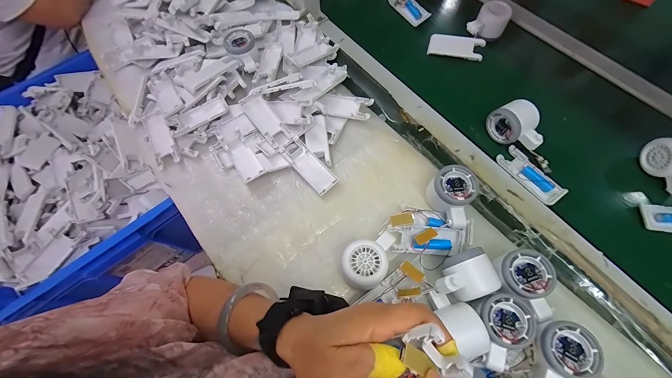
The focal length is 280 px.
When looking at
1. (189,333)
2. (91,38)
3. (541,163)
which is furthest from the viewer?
(91,38)

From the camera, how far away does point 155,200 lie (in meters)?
0.532

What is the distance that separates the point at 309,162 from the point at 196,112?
0.720 feet

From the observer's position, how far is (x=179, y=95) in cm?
50.1

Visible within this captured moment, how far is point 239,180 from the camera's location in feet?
1.528

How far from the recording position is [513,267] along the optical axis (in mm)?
352

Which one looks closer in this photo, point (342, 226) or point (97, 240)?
point (342, 226)

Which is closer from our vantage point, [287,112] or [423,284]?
[423,284]

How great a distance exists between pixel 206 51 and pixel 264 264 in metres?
0.434

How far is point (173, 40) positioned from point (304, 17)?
263 mm

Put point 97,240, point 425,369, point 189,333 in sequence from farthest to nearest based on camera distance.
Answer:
point 97,240
point 189,333
point 425,369

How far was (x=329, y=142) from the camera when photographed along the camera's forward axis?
47.9 centimetres

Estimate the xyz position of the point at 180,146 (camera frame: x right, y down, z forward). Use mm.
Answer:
(-266, -72, 486)

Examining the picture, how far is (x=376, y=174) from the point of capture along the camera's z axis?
0.452m

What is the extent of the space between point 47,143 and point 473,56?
911 millimetres

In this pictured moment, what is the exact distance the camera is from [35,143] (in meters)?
0.618

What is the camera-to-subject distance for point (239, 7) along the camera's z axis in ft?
2.027

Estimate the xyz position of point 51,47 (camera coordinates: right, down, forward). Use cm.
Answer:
(-75.0, -37.4, 74.9)

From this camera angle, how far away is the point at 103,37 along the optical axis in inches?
24.30

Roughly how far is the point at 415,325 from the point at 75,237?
1.965ft

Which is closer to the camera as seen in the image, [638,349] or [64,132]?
[638,349]

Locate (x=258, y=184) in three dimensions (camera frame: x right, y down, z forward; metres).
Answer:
(-0.126, -0.008, 0.464)

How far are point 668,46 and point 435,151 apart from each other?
749mm
